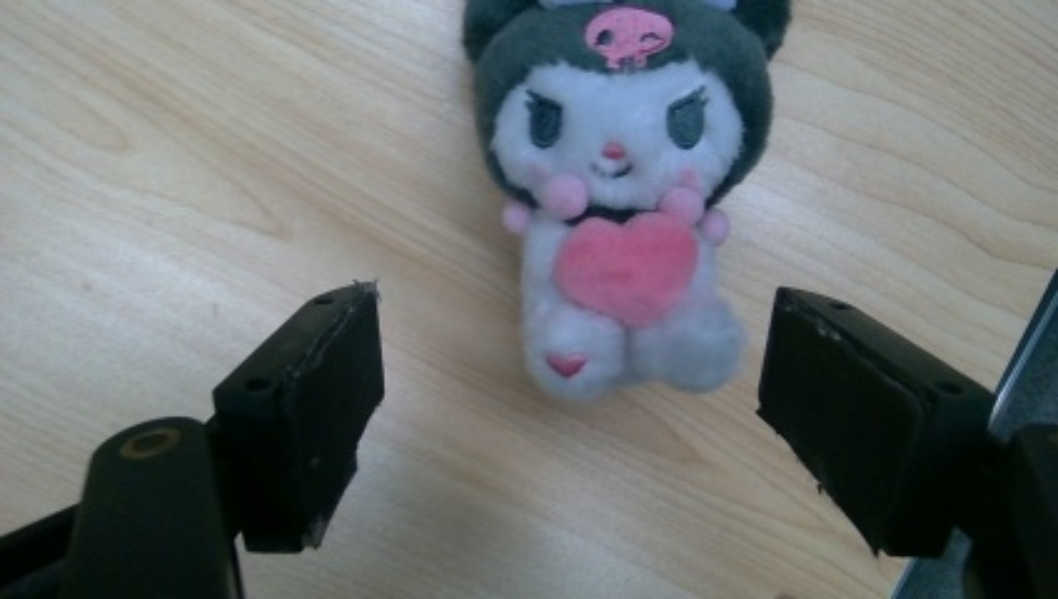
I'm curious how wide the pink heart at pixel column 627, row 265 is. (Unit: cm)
2.7 cm

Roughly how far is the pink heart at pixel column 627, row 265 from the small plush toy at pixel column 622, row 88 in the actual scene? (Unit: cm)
3.8 cm

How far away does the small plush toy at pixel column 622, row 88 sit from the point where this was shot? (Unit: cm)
11.6 cm

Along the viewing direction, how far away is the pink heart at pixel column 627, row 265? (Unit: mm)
114 mm

